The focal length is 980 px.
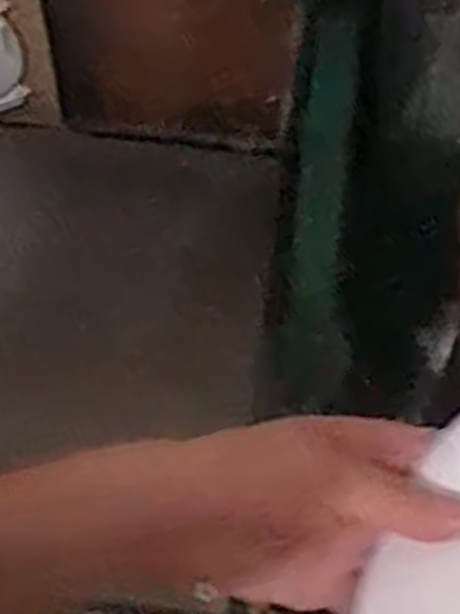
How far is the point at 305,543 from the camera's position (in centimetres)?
40.8

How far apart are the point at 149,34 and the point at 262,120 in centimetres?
18.7

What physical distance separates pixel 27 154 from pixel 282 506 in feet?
2.818

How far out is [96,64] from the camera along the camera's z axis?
1.215 meters

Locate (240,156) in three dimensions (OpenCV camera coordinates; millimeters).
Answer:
(14, -197, 1280)

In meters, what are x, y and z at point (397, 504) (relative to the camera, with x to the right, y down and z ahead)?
(0.068, 0.080, 0.403)

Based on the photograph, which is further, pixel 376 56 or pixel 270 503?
pixel 376 56

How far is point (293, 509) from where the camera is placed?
0.402 meters

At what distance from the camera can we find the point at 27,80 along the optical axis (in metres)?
1.283

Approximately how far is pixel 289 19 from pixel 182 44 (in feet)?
0.455

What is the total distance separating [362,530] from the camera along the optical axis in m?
0.403

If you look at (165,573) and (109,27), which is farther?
(109,27)

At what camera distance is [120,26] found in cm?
113.6

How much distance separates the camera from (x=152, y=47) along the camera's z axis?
1.180m

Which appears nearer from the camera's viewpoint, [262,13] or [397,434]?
[397,434]

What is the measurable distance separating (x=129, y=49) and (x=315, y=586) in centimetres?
88.8

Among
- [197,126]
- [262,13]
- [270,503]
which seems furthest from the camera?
[197,126]

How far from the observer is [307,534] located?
40.6 centimetres

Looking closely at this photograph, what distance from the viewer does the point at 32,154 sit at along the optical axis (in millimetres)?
1175

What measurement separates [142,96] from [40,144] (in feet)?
0.493

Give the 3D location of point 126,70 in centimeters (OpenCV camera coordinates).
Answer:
(-13.1, -29.9, 123.4)

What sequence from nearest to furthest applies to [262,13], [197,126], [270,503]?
[270,503], [262,13], [197,126]

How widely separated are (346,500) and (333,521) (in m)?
0.013
